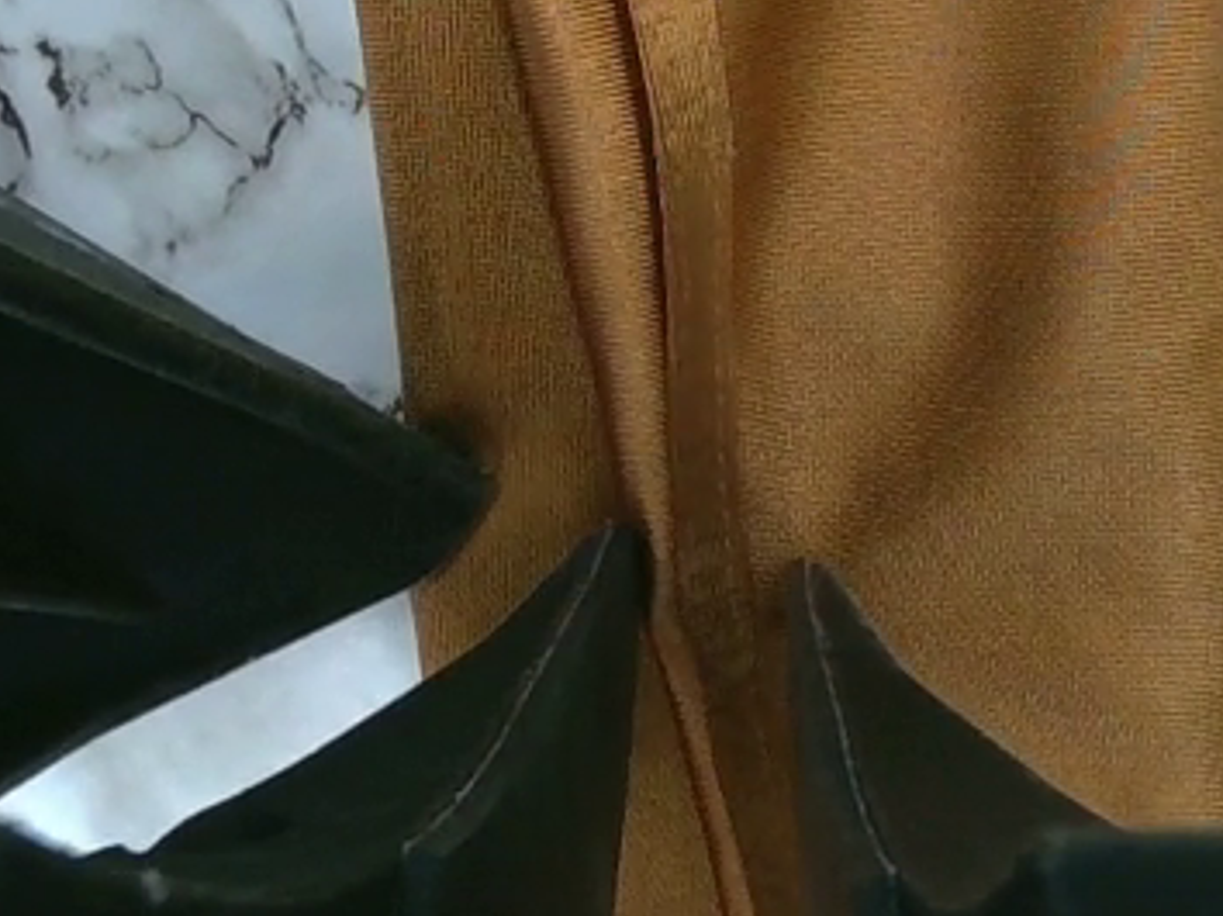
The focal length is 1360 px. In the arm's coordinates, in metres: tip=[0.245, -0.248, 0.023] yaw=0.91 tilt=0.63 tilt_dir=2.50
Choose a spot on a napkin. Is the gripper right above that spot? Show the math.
Napkin: at (993, 164)
Going straight down, the gripper lands at: (702, 584)
Gap right in the picture: about 0.031 m
Gap up in the picture: about 0.046 m
Picture right, in the arm's axes = (cos(yaw), sin(yaw)) = (cos(0.91), sin(0.91)) = (0.614, 0.790)
Picture up, in the arm's axes = (-sin(yaw), cos(yaw)) = (-0.790, 0.614)
Move = gap right * picture right + gap up * picture up = 0.031 * (0.614, 0.790) + 0.046 * (-0.790, 0.614) = (-0.017, 0.053) m
Target = tip + move = (0.245, -0.248) + (-0.017, 0.053) = (0.228, -0.195) m
Distance to move = sqrt((-0.017)^2 + 0.053^2) = 0.056 m
Lined up (within 0.02 m)? 0.056 >= 0.02, so no
